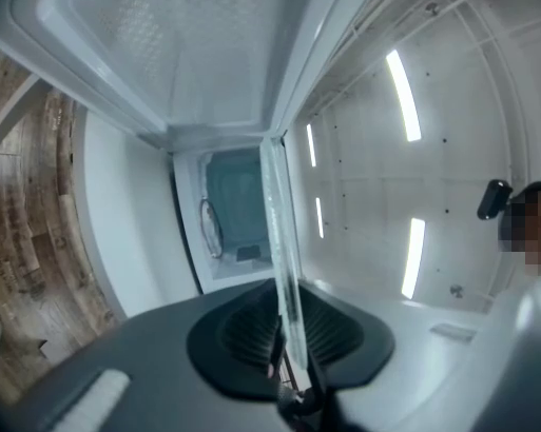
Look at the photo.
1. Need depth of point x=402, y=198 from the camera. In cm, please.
About 232 centimeters from the camera.
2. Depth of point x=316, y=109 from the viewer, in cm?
405 centimeters or so.
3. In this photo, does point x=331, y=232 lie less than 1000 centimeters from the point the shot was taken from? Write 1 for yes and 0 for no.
1
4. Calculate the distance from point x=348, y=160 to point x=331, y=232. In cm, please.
About 244 centimeters.
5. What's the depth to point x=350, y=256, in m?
4.21 meters.
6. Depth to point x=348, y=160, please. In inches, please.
I'd estimate 144 inches.
